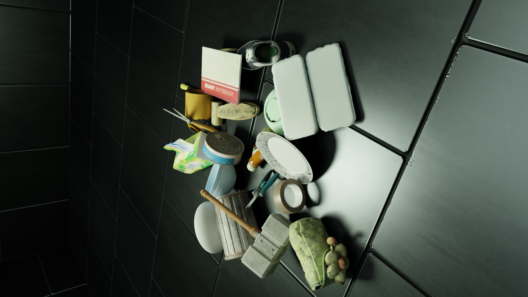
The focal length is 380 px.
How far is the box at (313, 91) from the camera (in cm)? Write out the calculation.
Opposite edges: (309, 51), (328, 131)
Actual size ≈ 20.1 cm
Size in pixels = sqrt((328 - 309)^2 + (131 - 51)^2) = 82 px
Distance = focal length * actual size / size in pixels = 380 * 20.1 / 82 = 93.1 cm
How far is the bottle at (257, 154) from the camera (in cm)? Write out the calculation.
Opposite edges: (269, 127), (250, 171)
Actual size ≈ 14.4 cm
Size in pixels = sqrt((269 - 250)^2 + (171 - 127)^2) = 48 px
Distance = focal length * actual size / size in pixels = 380 * 14.4 / 48 = 114.0 cm
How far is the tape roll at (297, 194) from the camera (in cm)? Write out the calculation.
Opposite edges: (289, 178), (289, 214)
Actual size ≈ 9.7 cm
Size in pixels = 214 - 178 = 36 px
Distance = focal length * actual size / size in pixels = 380 * 9.7 / 36 = 102.4 cm
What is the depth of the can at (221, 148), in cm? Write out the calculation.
Opposite edges: (202, 148), (244, 148)
Actual size ≈ 13.5 cm
Size in pixels = 244 - 202 = 42 px
Distance = focal length * actual size / size in pixels = 380 * 13.5 / 42 = 122.1 cm
